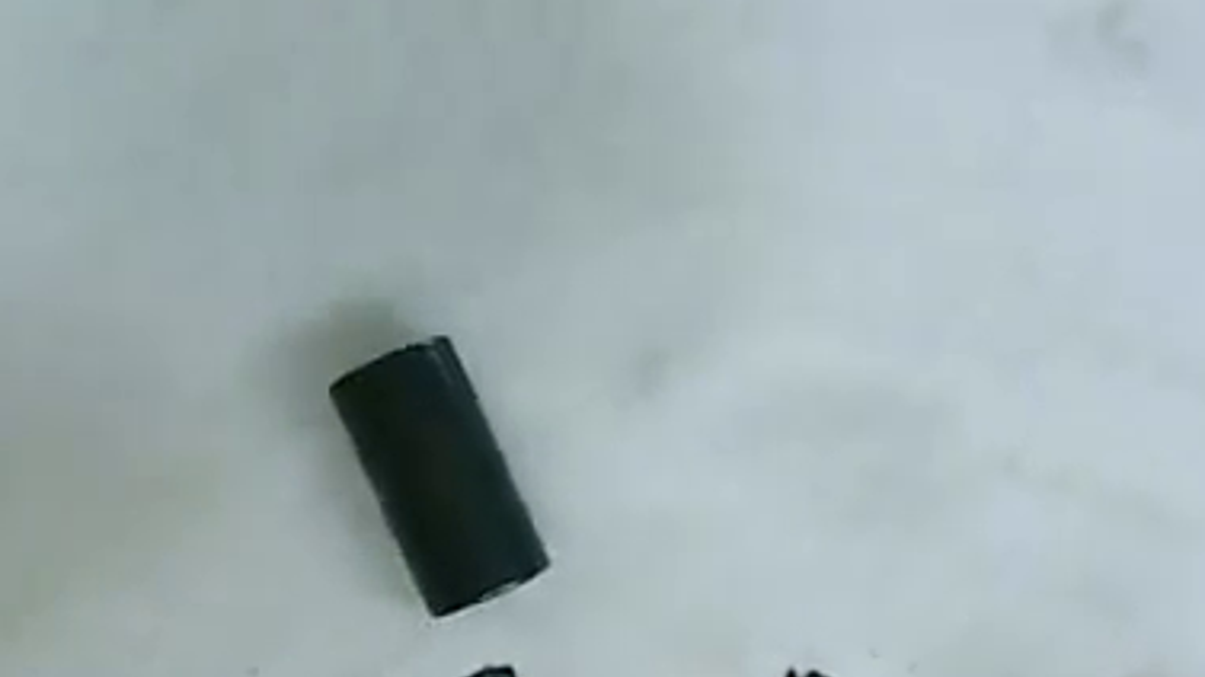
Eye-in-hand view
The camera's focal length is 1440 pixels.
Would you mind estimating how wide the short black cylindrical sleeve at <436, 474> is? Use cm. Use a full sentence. Edge to edge, the short black cylindrical sleeve at <436, 474> spans 1.7 centimeters.
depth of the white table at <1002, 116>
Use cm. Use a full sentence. In camera coordinates, the white table at <1002, 116> has a depth of 20.7 centimeters.
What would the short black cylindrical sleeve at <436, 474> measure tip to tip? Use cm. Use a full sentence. Measured end to end, the short black cylindrical sleeve at <436, 474> is approximately 3.3 centimeters.
